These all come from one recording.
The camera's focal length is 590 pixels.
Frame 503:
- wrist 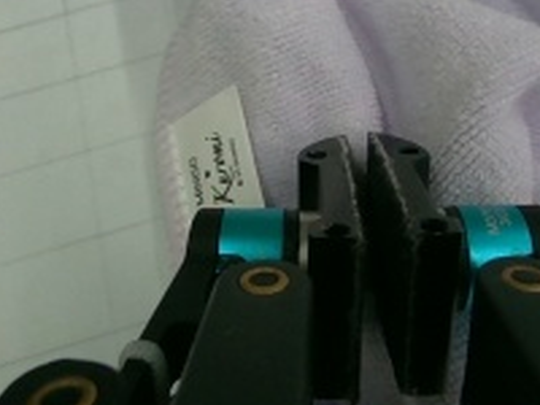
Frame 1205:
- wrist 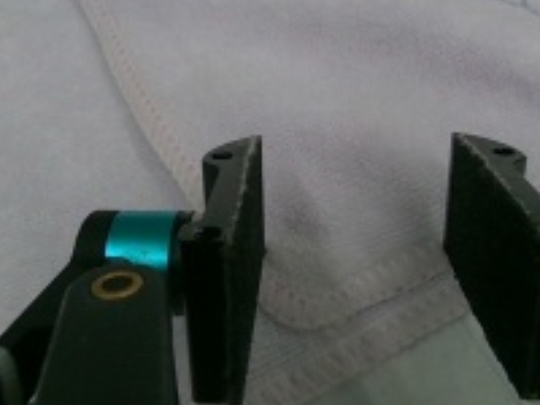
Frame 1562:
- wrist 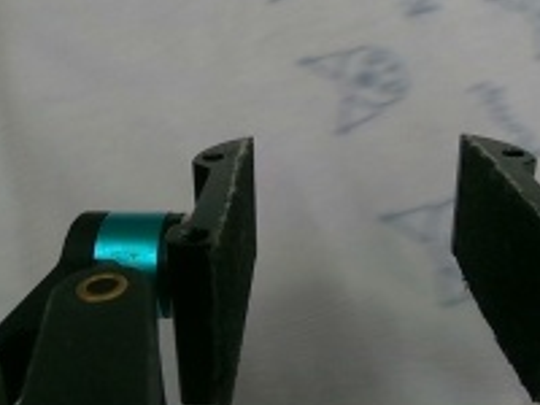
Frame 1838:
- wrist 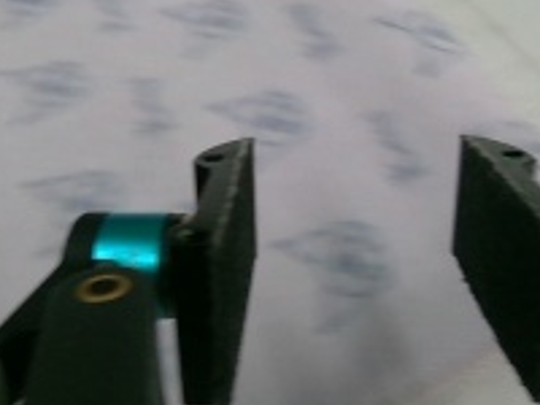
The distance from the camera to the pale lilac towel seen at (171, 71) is 215mm.
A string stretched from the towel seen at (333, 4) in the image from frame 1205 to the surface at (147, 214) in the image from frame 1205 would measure 108mm.
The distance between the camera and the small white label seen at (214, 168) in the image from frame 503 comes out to 100mm.
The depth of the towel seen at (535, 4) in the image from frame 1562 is 169mm.
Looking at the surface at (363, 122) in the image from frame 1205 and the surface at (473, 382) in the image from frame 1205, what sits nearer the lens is the surface at (473, 382) in the image from frame 1205.
